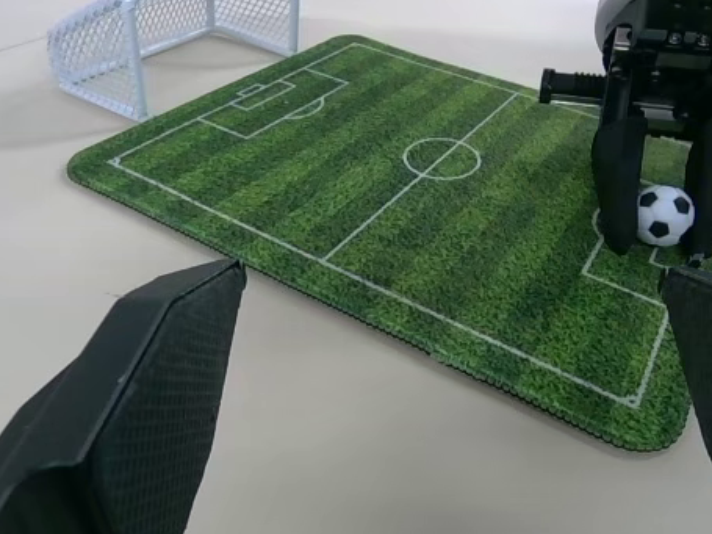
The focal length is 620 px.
How far back from the lens is the spot at pixel (22, 36)? The spot at pixel (22, 36) sits about 13.9 inches away.
Estimate the distance between the camera and the spot at pixel (132, 157). Approximately 9.9 inches.
Quick one: depth of the spot at pixel (370, 107)? It's about 11.6 inches away.
How far into the scene is the spot at pixel (288, 249), counting from the camera? Estimated at 8.2 inches.
